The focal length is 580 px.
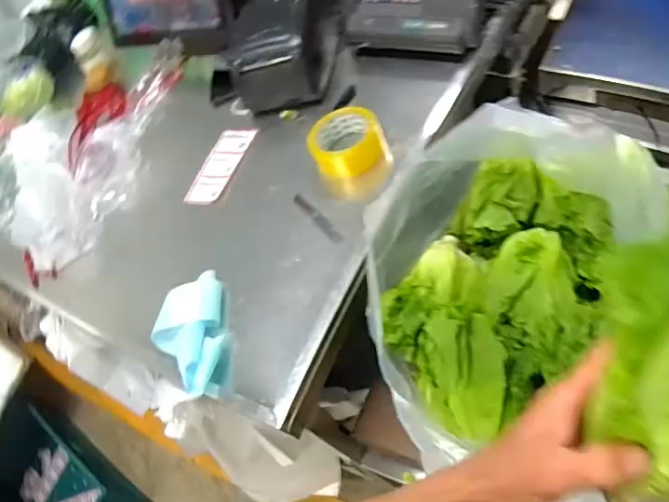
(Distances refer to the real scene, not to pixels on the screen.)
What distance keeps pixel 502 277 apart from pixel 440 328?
0.130 meters

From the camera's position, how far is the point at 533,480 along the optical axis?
264 mm

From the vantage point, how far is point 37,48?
1.432 meters

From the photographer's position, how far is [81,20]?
5.117ft

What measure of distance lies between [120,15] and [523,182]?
3.412 ft

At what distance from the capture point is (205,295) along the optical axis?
0.787 metres

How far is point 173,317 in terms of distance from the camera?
0.783 metres

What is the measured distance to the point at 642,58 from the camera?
42.79 inches

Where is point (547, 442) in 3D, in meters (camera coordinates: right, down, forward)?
(0.109, 0.100, 0.271)

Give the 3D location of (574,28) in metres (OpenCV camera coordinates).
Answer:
(0.535, -0.547, 1.210)

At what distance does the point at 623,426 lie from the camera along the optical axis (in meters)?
0.243

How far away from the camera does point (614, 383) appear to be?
0.238m

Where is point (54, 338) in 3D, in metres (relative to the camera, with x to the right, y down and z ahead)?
(-0.606, 0.160, 1.106)

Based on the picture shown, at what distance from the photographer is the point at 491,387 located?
56.4cm
